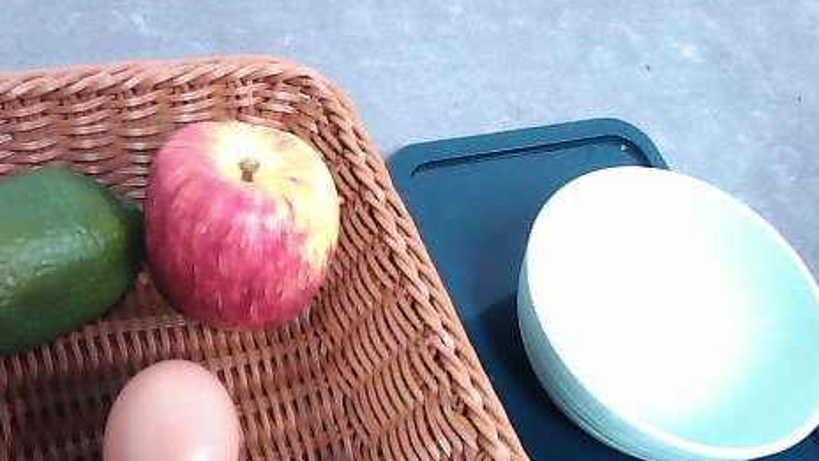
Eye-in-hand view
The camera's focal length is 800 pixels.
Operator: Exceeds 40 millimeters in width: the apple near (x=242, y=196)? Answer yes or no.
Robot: Yes
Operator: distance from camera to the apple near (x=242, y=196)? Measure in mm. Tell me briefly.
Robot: About 272 millimeters from the camera.
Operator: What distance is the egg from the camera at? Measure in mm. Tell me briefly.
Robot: Depth: 256 millimeters.
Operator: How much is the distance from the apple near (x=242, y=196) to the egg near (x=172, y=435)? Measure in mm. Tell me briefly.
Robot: ~83 millimeters
